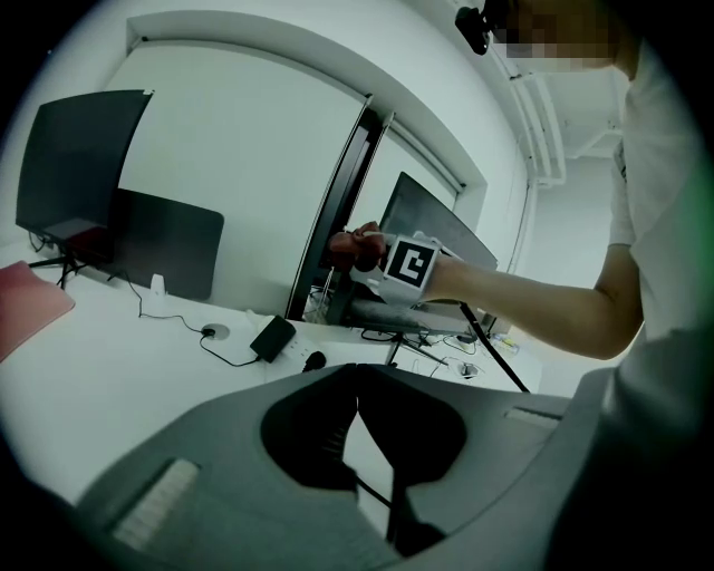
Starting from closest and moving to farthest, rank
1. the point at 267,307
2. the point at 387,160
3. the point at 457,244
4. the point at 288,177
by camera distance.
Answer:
the point at 457,244
the point at 288,177
the point at 267,307
the point at 387,160

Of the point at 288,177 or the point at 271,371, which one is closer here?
the point at 271,371

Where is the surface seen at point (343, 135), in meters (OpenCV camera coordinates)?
(-0.054, -0.610, 0.571)

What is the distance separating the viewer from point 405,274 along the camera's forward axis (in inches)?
6.99

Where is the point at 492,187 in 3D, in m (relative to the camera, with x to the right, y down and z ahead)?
(0.950, -0.654, 0.892)

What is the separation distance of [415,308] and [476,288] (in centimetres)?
31.4

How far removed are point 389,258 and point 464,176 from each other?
1.187 meters

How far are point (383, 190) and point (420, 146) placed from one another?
0.369 metres

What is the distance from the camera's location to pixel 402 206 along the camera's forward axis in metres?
0.336

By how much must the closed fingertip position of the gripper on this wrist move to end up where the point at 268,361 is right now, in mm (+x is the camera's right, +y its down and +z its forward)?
(-179, 104, 180)

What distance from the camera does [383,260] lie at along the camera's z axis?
23.7 centimetres

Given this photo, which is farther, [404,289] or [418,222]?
[418,222]

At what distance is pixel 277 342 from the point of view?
30.9 cm

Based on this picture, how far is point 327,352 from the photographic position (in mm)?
420

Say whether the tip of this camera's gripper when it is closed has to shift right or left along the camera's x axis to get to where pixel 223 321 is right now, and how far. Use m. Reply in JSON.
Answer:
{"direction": "left", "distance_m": 0.342}

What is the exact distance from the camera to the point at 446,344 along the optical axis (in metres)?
0.794

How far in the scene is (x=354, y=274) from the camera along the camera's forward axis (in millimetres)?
239

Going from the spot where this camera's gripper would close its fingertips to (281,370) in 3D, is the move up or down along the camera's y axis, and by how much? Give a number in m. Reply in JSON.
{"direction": "down", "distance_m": 0.126}

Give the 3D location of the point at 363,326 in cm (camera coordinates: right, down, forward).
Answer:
(1.8, 11.1, 40.9)

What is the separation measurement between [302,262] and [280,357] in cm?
42.6

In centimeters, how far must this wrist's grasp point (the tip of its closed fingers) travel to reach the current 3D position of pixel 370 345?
46.5

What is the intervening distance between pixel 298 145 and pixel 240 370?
2.400 feet

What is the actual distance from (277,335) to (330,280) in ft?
1.830

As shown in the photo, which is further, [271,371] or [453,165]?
[453,165]

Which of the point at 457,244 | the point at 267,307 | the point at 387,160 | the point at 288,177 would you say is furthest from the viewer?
the point at 387,160

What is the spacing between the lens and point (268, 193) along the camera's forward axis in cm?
53.1

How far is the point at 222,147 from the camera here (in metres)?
0.402
